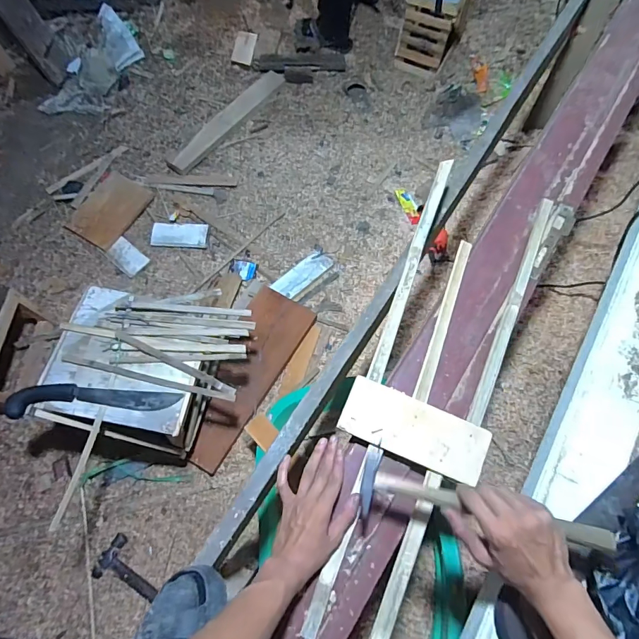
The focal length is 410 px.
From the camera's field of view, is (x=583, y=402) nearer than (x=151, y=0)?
Yes

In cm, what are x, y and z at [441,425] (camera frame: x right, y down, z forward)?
(17.4, 15.1, 58.1)

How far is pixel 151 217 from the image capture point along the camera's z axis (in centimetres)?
147.4

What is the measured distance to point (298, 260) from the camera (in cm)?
139.8

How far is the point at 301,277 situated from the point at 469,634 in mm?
1029

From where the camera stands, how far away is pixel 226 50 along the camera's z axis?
5.902 feet

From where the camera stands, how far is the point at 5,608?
100.8 centimetres

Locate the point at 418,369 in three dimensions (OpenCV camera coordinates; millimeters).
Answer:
(152, 78, 628)

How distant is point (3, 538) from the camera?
106.7cm

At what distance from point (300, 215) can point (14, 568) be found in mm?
1300

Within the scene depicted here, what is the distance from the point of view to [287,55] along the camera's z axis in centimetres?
178.2

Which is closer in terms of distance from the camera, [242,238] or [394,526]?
[394,526]

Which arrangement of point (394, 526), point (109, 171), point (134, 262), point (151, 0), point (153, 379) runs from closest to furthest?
point (394, 526) < point (153, 379) < point (134, 262) < point (109, 171) < point (151, 0)

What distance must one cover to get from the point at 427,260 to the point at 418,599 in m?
0.932

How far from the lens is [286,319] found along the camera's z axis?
1.254 meters

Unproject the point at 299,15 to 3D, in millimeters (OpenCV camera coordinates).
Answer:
(-91, -1374, 1846)

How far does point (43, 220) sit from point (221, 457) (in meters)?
1.099

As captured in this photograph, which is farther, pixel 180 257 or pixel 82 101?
pixel 82 101

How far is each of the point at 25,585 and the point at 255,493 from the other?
34.30 inches

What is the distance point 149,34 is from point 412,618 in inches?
91.54

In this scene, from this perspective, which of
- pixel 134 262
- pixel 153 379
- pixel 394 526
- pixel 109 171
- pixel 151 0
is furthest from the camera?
pixel 151 0

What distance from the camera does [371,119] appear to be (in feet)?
5.351

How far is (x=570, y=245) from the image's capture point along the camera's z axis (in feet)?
3.934
